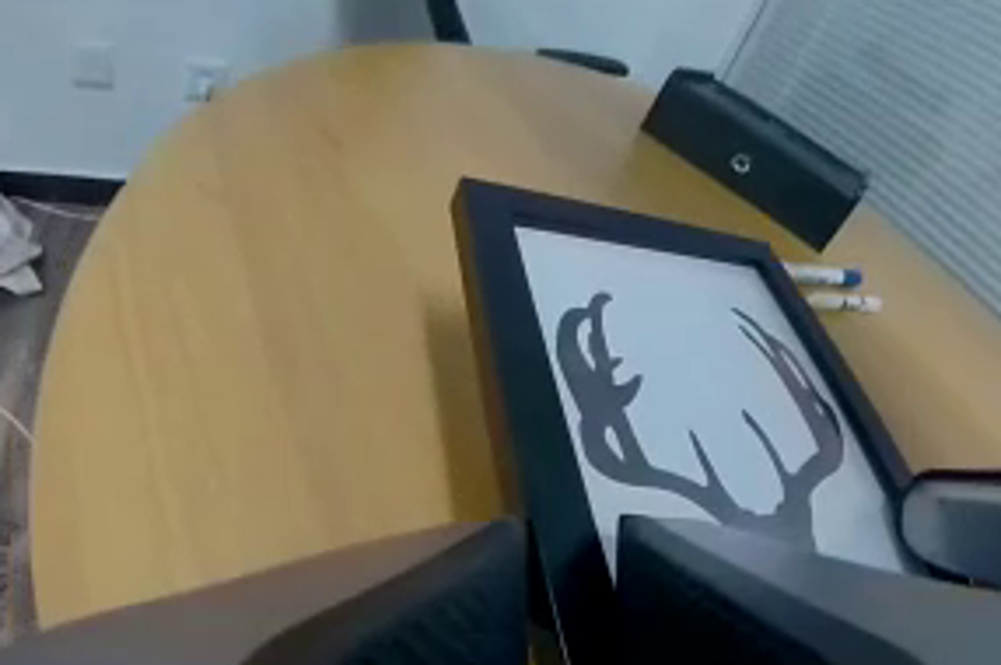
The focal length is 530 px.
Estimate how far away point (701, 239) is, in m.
0.195
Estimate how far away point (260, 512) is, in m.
0.139
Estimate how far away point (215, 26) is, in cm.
103.3
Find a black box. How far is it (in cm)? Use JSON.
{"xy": [757, 155], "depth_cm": 56.1}
